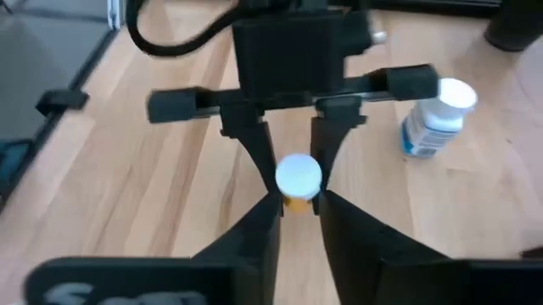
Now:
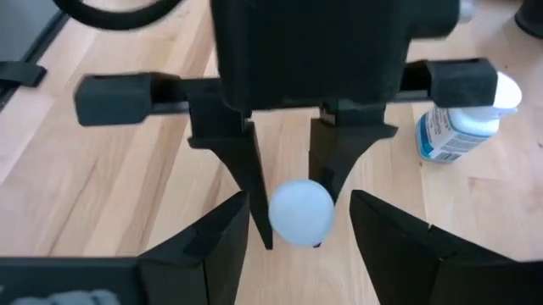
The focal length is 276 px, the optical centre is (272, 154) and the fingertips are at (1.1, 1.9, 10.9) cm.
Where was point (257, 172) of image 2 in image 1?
[270, 158]
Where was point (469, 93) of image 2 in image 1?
[418, 90]
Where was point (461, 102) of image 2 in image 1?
[412, 96]
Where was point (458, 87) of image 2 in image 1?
[409, 86]
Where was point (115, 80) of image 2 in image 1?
[173, 93]
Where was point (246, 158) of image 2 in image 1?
[261, 143]
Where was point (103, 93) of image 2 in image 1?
[165, 101]
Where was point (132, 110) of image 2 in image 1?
[184, 112]
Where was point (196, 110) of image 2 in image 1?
[225, 110]
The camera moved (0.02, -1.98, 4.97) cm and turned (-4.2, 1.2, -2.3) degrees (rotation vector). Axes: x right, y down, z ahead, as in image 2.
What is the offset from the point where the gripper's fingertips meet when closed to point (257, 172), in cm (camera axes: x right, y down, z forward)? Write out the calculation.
Match in image 1: (270, 158)
Lens distortion: small
With the camera's turn undone = (270, 158) rotated by (4.2, -1.2, 2.3) degrees = (264, 138)
Disparity in y = 138 − 172 = -34 px
Pixels from centre = 138 − 154 = -16 px
Depth = (focal length × move down − pixels from centre × move ahead) ÷ disparity = (276 × (-1.98) − (-16) × 4.97) ÷ (-34) = (-546.48 − (-79.52)) ÷ (-34) = -466.96 ÷ (-34) = 13.7 cm
Right of the camera = (x − centre x) × depth ÷ focal length = (257 − 272) × 13.7 ÷ 276 = -0.7 cm
Down from the camera = (y − centre y) × depth ÷ focal length = (172 − 154) × 13.7 ÷ 276 = 0.9 cm
Offset = (right, down, depth) − fingertips = (-0.7, 0.9, 13.7) − (1.1, 1.9, 10.9) = (-1.8, -1.0, 2.8) cm
If I closed now, would that point be between the fingertips? no
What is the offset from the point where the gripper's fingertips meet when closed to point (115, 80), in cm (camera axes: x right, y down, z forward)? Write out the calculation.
Match in image 1: (173, 93)
Lens distortion: small
With the camera's turn undone = (173, 93) rotated by (4.2, -1.2, 2.3) degrees = (167, 67)
Disparity in x = 167 − 115 = 52 px
Pixels from centre = 167 − 272 = -105 px
Depth = (focal length × move right − pixels from centre × move ahead) ÷ disparity = (276 × 0.02 − (-105) × 4.97) ÷ 52 = (5.52 − (-521.85)) ÷ 52 = 527.37 ÷ 52 = 10.1 cm
Right of the camera = (x − centre x) × depth ÷ focal length = (115 − 272) × 10.1 ÷ 276 = -5.7 cm
Down from the camera = (y − centre y) × depth ÷ focal length = (80 − 154) × 10.1 ÷ 276 = -2.7 cm
Offset = (right, down, depth) − fingertips = (-5.7, -2.7, 10.1) − (1.1, 1.9, 10.9) = (-6.8, -4.6, -0.8) cm
If I closed now, would that point be between the fingertips? no
